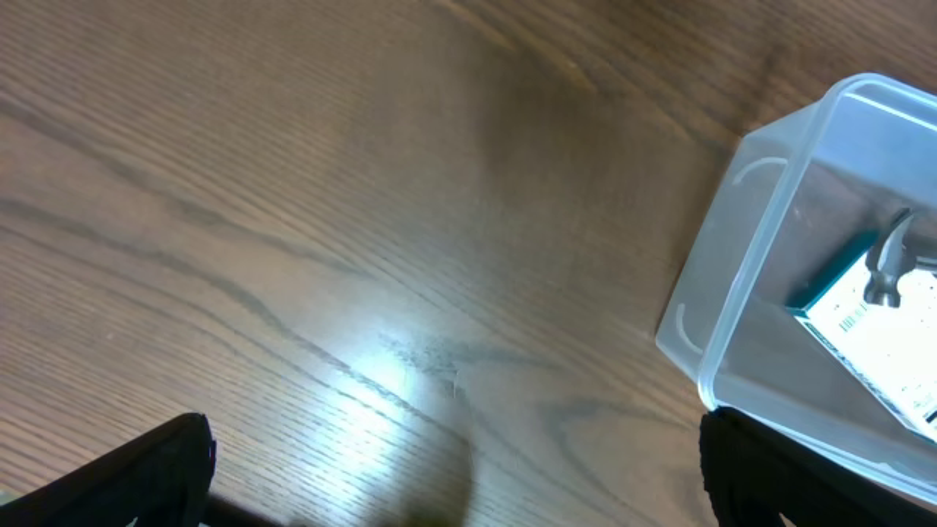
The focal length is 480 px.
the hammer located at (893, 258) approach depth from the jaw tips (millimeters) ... 200
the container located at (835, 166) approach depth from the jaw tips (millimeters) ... 252
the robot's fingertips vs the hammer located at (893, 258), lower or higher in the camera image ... lower
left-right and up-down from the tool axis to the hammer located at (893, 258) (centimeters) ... 26.8 to the right and 5.6 down
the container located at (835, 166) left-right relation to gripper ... right
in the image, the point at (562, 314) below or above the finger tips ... above
